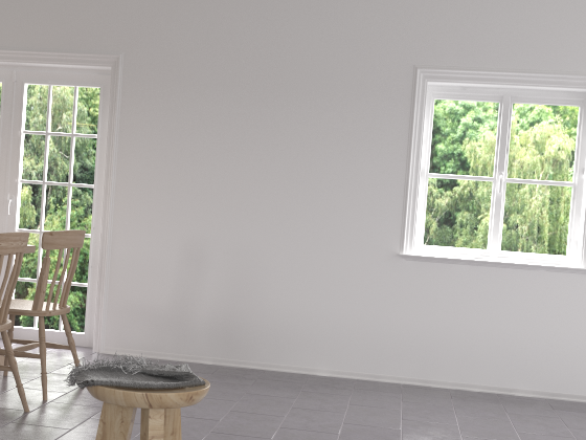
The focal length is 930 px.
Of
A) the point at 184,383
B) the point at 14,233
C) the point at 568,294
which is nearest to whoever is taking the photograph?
the point at 184,383

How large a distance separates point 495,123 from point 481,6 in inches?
30.2

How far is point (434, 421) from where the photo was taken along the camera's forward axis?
509 centimetres

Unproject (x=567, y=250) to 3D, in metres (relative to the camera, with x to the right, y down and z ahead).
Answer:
(1.81, 0.21, 6.25)

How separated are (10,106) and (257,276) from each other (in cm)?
223

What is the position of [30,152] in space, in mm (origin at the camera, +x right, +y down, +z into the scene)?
(-1919, -495, 6714)

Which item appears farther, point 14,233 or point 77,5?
point 77,5

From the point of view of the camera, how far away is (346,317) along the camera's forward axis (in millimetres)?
6228

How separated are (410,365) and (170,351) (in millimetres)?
1642

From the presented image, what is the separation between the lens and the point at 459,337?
6.14 metres

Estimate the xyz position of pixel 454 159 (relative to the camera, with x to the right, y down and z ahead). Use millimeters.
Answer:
(1088, -405, 6352)

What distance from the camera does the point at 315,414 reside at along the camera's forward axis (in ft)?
16.5

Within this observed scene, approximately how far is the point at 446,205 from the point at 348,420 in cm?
198

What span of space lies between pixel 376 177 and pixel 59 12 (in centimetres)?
250

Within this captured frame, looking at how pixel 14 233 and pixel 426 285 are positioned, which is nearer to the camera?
pixel 14 233

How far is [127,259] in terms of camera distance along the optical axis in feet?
21.0

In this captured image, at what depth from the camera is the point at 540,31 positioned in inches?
239

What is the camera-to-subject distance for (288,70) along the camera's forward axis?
627cm

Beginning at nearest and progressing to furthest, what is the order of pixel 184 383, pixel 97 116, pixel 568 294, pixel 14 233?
pixel 184 383
pixel 14 233
pixel 568 294
pixel 97 116

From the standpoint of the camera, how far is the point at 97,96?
6650 millimetres

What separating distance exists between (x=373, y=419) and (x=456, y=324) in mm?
1355

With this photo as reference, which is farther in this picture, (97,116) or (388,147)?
(97,116)

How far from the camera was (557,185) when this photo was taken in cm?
627
